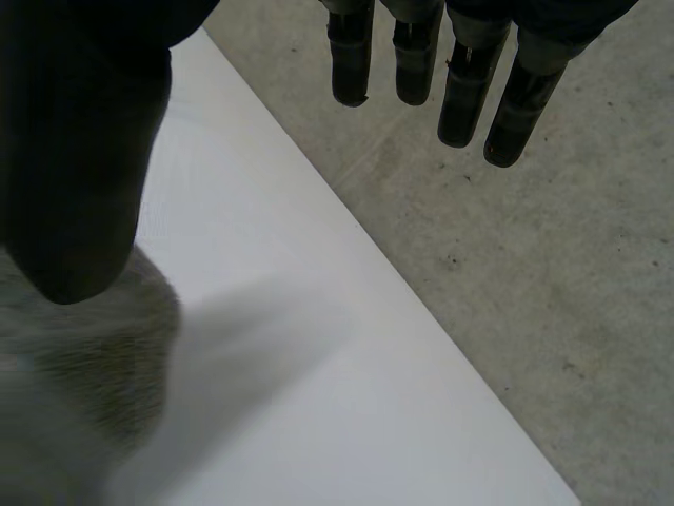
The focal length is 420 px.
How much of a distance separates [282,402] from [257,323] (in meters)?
0.07

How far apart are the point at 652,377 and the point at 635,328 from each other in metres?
0.06

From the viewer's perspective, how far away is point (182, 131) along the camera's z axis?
0.48 m

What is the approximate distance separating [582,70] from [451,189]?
0.678ft

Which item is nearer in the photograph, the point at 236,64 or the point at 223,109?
the point at 223,109

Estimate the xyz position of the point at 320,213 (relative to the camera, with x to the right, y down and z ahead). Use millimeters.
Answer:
(-18, -51, 584)

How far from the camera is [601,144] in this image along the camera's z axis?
0.49 meters

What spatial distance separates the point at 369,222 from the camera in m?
0.65

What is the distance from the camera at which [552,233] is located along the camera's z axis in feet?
1.74

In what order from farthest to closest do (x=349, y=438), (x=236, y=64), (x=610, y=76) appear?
(x=236, y=64) > (x=610, y=76) > (x=349, y=438)

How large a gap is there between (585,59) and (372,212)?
1.088ft

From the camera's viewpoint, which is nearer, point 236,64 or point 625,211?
point 625,211

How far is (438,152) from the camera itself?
0.58 meters

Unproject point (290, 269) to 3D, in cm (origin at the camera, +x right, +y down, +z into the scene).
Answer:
(-4.6, 2.1, 44.8)

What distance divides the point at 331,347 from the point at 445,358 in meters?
0.22

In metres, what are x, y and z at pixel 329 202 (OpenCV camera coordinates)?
(-0.006, -0.070, 0.626)

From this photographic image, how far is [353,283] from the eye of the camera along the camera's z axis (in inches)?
20.51

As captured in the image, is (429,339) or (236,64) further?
(236,64)

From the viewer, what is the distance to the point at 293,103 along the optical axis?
2.249 feet

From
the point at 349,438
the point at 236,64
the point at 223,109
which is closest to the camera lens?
the point at 349,438

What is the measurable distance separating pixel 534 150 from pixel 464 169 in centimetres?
8.9

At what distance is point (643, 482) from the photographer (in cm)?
52.1

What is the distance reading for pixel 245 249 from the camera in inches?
16.54
